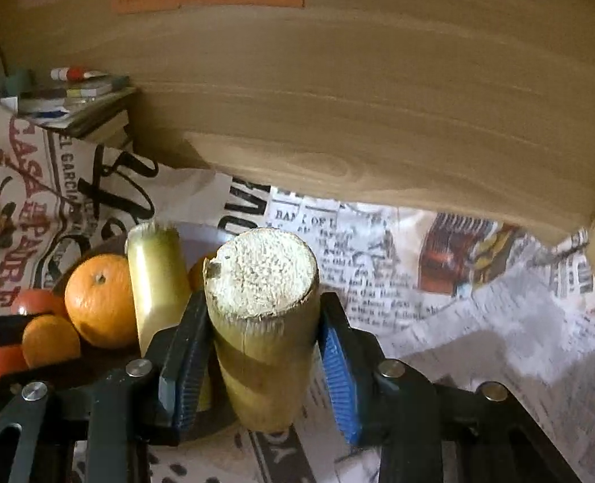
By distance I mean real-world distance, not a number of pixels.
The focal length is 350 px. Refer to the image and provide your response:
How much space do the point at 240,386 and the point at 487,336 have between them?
22.5 cm

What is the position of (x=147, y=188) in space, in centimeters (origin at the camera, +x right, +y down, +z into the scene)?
(-15.2, -5.2, 33.1)

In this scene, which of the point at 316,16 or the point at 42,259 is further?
the point at 42,259

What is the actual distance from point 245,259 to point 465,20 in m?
0.250

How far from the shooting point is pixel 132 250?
19.6cm

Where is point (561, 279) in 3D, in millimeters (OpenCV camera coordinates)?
(271, 44, 283)

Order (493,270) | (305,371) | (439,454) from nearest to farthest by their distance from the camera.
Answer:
(439,454) → (305,371) → (493,270)

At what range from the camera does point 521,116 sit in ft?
0.791

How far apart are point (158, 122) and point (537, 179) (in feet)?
1.297

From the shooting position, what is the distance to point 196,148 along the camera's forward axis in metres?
0.360

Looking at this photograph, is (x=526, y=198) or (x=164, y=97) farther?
(x=164, y=97)

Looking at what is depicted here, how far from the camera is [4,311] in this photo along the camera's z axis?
23.0cm

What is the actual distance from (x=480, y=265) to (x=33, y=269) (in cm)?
43.3

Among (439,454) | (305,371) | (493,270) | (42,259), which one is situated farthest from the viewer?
(493,270)

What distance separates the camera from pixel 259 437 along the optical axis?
0.624 feet

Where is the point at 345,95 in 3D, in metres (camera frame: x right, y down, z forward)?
(0.043, -0.125, 0.282)

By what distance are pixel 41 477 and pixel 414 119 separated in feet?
1.038

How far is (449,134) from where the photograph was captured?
10.86 inches

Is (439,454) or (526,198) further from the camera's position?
(526,198)

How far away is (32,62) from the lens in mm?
331

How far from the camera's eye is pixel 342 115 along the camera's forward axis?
295 millimetres

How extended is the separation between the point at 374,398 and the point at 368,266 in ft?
0.813

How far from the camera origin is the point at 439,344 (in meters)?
0.248
